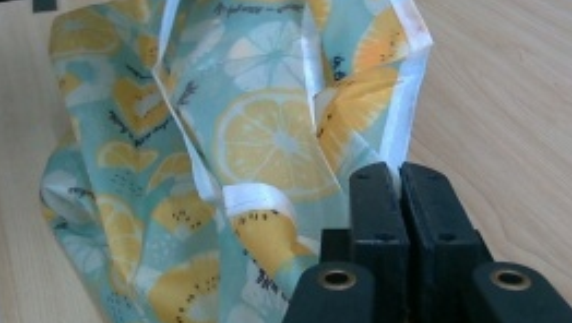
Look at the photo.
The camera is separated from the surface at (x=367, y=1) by 171 mm.
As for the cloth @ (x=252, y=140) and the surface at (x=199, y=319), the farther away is the surface at (x=199, y=319).
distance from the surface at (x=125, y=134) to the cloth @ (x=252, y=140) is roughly 111 mm
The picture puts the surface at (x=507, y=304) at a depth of 59 mm.
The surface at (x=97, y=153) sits 242 mm from the camera.
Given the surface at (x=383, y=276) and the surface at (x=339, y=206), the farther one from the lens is the surface at (x=339, y=206).
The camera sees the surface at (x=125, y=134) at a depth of 251 mm.
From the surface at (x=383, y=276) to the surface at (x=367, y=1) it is 122 mm.
